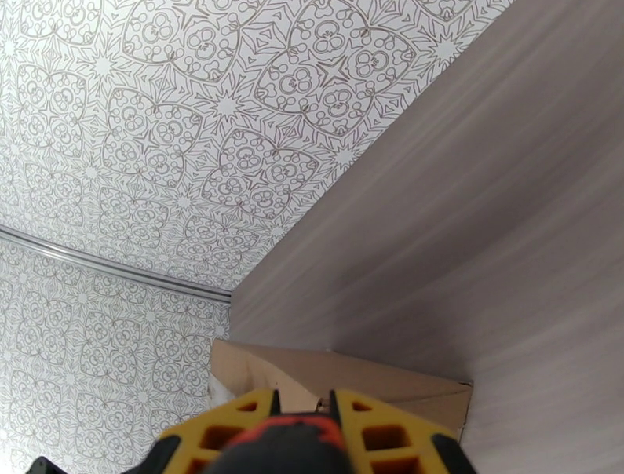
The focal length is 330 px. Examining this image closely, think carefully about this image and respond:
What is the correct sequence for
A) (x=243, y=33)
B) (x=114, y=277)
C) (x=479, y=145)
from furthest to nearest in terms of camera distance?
(x=114, y=277)
(x=243, y=33)
(x=479, y=145)

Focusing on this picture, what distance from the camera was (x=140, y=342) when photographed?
2.466ft

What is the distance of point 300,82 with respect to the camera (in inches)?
16.29

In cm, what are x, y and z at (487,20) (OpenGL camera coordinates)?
(23.3, 28.6, -30.9)

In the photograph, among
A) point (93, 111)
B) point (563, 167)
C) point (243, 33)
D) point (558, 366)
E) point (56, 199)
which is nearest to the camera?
point (558, 366)

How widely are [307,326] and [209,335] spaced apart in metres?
0.48

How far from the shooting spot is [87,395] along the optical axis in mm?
594

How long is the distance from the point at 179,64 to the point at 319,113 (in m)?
0.22

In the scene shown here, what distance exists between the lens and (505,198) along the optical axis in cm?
25.8

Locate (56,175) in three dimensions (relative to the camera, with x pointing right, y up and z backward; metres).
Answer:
(-0.529, 0.129, -0.511)

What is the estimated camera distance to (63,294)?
2.216 ft

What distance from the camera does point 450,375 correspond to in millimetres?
260

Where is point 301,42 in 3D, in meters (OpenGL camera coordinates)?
(-0.012, 0.245, -0.362)

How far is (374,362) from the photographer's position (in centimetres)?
35.3

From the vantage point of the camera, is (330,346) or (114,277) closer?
(330,346)

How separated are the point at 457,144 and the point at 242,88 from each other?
29.2 centimetres

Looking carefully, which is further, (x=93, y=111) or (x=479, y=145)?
(x=93, y=111)

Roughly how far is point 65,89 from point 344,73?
0.44 m

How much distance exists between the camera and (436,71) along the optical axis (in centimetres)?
39.0

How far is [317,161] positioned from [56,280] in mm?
759

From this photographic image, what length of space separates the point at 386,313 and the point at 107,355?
2.377 feet

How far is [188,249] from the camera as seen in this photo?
0.75 meters

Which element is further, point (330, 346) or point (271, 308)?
point (271, 308)
